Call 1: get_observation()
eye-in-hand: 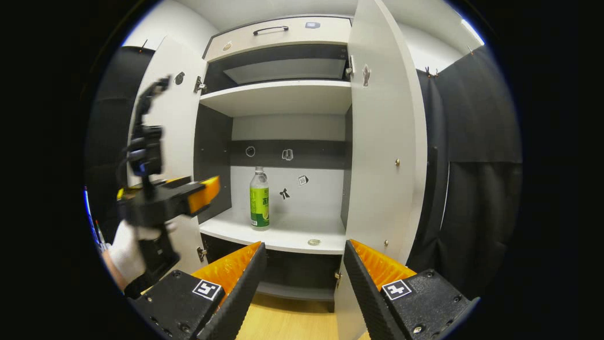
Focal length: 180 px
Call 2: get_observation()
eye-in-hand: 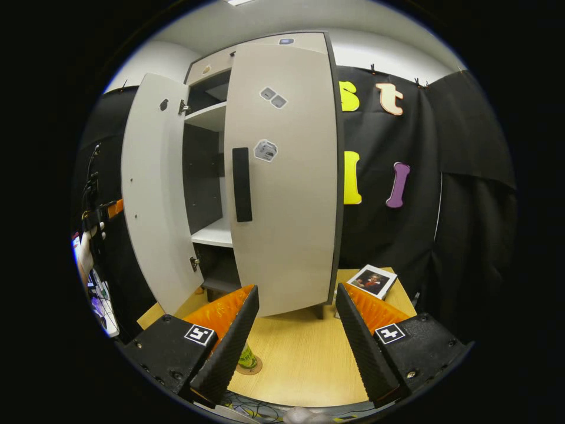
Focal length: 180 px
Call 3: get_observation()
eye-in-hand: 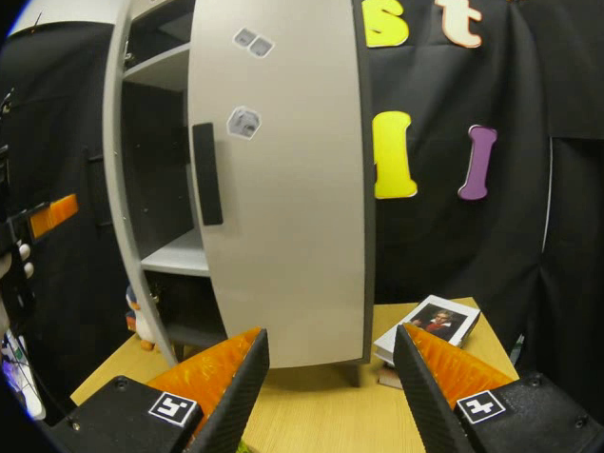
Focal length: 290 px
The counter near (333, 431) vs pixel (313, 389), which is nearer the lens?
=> the counter near (333, 431)
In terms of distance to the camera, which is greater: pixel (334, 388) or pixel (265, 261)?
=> pixel (334, 388)
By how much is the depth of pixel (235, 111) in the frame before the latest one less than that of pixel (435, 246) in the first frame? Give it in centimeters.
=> 53.0 cm
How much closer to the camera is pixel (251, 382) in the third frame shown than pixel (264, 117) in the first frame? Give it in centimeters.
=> 58.9 cm
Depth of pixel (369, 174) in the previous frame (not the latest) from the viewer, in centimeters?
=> 90.2 cm
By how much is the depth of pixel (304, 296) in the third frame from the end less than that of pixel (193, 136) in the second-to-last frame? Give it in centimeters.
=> 18.3 cm
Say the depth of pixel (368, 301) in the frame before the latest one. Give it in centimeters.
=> 10.0 cm
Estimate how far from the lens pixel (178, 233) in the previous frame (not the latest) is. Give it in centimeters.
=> 49.7 cm
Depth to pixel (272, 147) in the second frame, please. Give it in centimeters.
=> 33.3 cm
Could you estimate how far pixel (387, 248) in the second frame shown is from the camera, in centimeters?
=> 95.8 cm
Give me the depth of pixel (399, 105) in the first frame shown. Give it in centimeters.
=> 15.9 cm
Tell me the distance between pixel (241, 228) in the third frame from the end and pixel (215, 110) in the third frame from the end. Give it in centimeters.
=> 49.6 cm
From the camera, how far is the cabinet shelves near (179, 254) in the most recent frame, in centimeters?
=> 59.7 cm
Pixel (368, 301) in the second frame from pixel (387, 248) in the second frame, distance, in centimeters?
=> 106.1 cm
